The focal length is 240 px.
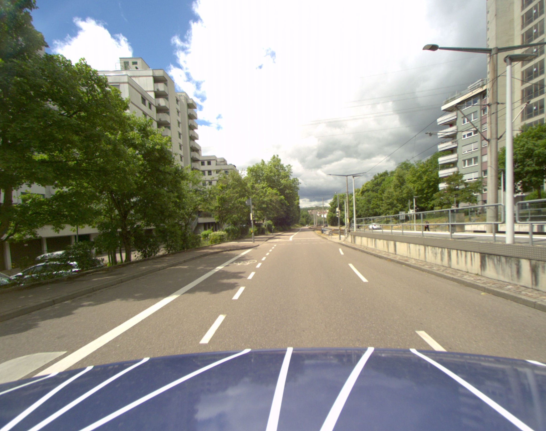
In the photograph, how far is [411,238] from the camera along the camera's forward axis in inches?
341

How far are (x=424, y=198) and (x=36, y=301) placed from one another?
201 feet

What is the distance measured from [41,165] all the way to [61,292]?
3877 mm

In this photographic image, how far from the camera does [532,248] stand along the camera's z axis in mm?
4364

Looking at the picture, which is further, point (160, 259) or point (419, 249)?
point (160, 259)

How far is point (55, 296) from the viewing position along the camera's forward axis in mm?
6318

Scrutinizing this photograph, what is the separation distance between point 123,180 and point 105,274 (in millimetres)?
3483

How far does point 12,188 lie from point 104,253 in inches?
188

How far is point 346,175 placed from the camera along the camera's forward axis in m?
40.8

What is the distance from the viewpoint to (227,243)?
2243 centimetres

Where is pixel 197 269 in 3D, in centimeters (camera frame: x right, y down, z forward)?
(-309, 224, 1008)

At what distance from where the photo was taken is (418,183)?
52.1 metres

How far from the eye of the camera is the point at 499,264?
4872mm

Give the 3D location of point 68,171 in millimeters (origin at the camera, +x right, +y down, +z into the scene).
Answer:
(-6411, -1365, 8176)

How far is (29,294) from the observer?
6.63m

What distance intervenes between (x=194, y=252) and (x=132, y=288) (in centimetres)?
852

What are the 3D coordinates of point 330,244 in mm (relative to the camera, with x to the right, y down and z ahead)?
(4415, 2243, 17789)

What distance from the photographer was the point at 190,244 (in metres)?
16.5

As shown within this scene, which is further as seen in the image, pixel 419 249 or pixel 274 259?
pixel 274 259

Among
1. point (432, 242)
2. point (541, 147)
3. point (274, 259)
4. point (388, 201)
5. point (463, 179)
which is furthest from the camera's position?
point (388, 201)

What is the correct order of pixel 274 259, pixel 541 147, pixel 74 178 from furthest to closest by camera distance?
pixel 541 147 > pixel 274 259 > pixel 74 178

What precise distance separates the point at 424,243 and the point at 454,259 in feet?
4.88
